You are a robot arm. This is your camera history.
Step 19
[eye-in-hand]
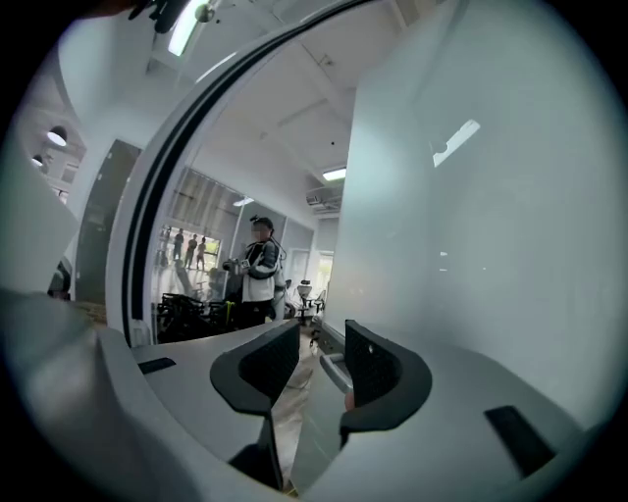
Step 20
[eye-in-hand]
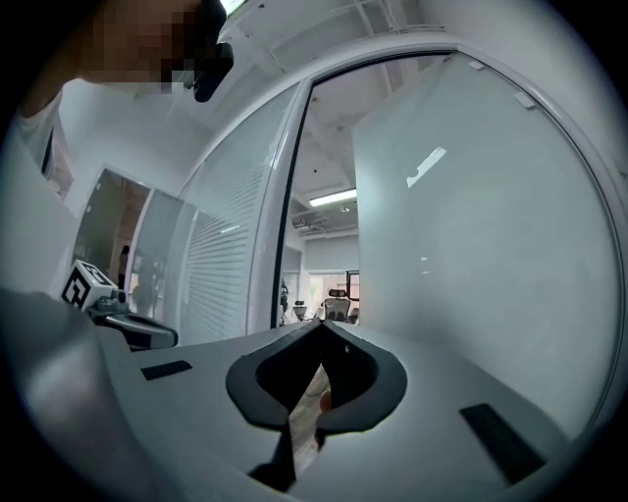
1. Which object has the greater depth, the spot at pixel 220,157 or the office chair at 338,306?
That's the office chair at 338,306.
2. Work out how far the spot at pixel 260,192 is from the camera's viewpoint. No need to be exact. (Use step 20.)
I'd say 0.4 meters.
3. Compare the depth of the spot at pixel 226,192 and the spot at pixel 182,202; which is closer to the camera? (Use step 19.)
The spot at pixel 182,202, it seems.
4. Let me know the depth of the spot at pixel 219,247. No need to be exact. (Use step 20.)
About 0.5 meters.
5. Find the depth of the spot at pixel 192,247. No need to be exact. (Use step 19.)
About 2.2 meters from the camera.
